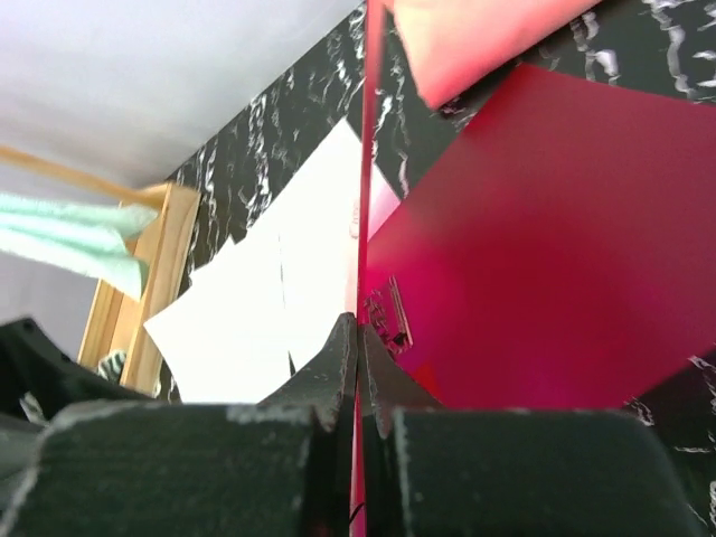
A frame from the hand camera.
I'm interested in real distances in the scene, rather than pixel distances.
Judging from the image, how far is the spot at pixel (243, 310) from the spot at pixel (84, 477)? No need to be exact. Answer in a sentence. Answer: A straight line from the spot at pixel (243, 310) to the spot at pixel (84, 477) would be 577 millimeters long.
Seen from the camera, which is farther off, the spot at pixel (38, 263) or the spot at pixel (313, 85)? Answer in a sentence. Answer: Given the spot at pixel (38, 263) and the spot at pixel (313, 85), the farther one from the lens is the spot at pixel (38, 263).
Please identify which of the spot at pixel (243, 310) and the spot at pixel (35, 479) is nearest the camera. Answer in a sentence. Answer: For the spot at pixel (243, 310) versus the spot at pixel (35, 479), closer to the camera is the spot at pixel (35, 479).
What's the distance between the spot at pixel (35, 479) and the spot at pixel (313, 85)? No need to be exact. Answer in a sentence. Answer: The Euclidean distance from the spot at pixel (35, 479) to the spot at pixel (313, 85) measures 635 millimeters.
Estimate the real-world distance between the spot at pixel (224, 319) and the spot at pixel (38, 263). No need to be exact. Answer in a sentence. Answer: A string stretched from the spot at pixel (224, 319) to the spot at pixel (38, 263) would measure 552 millimeters.
